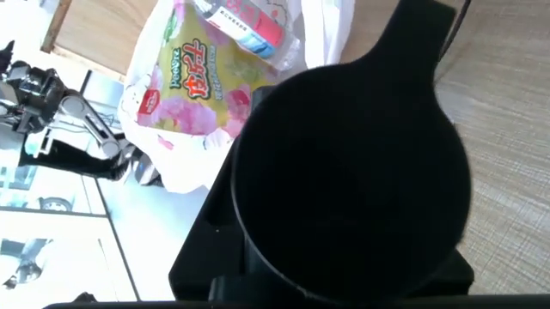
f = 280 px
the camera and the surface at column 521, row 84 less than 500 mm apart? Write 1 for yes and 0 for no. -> 1
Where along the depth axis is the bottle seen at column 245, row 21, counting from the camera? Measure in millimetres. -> 358 mm
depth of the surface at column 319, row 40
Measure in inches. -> 11.5 in
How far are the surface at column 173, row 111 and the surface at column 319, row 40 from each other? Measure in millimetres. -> 195 mm
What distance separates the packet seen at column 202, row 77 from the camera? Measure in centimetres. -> 36.1 cm
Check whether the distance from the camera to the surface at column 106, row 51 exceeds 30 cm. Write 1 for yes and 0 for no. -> 1
